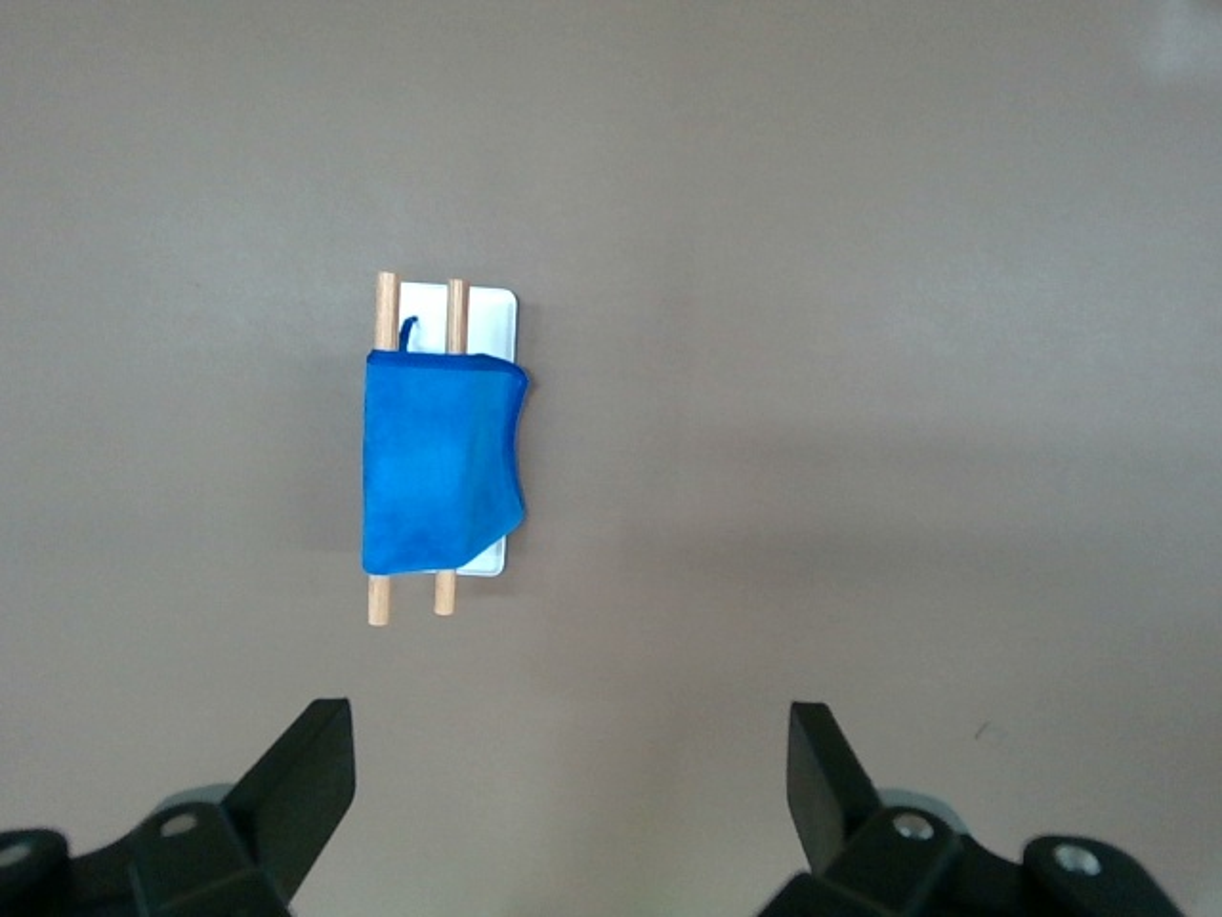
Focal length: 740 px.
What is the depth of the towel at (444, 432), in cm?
52.2
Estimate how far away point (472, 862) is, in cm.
68.8
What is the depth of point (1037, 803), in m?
0.70
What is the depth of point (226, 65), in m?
0.58
